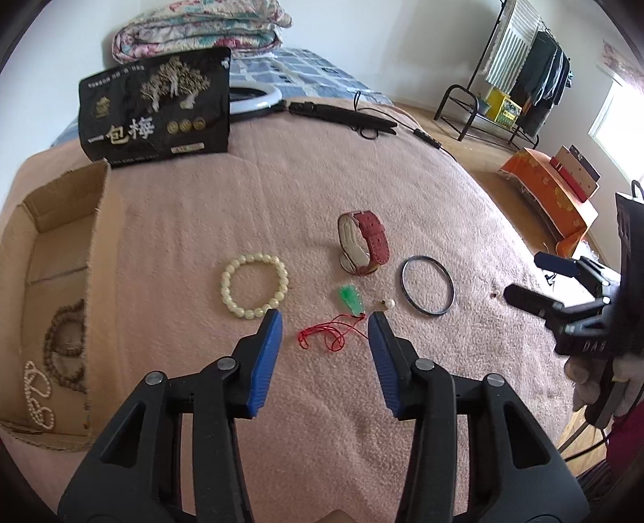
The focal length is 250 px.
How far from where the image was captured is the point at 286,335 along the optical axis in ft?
0.60

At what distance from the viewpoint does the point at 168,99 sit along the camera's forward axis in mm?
228

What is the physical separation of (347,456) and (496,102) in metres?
2.36

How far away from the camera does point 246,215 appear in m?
0.25

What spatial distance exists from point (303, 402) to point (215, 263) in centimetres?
13.9

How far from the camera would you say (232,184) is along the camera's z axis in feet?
0.89

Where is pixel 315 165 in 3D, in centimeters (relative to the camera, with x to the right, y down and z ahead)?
(-1.0, -12.1, 32.7)

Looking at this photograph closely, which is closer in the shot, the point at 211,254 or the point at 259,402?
the point at 259,402

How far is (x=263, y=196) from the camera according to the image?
0.881 feet

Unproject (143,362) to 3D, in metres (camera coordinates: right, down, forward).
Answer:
(-0.139, 0.084, 0.141)

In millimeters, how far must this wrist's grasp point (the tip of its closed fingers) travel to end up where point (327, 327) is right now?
68

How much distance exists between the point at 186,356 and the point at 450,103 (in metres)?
2.44

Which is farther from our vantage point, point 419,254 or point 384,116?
point 384,116

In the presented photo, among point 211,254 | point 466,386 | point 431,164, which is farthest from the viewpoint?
point 431,164

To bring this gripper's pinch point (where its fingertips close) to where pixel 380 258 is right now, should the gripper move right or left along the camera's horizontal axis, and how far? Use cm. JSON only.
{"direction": "right", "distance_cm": 4.7}

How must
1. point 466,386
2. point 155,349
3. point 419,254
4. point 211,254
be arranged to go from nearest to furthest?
point 466,386 < point 155,349 < point 211,254 < point 419,254

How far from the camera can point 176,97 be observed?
0.759 ft

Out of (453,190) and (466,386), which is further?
(453,190)

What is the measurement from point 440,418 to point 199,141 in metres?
0.36

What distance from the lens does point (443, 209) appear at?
326 mm

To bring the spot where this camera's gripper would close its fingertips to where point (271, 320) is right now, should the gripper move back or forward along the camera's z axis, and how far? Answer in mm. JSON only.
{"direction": "back", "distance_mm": 26}

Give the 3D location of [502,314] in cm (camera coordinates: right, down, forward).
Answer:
(22.0, 7.4, 23.9)

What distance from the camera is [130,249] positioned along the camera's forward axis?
193 mm

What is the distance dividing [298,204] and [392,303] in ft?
0.47

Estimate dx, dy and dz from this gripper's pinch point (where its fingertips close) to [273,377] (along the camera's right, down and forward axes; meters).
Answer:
(-0.035, 0.056, 0.032)

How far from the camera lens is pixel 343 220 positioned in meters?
0.24

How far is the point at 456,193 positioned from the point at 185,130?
1.386 ft
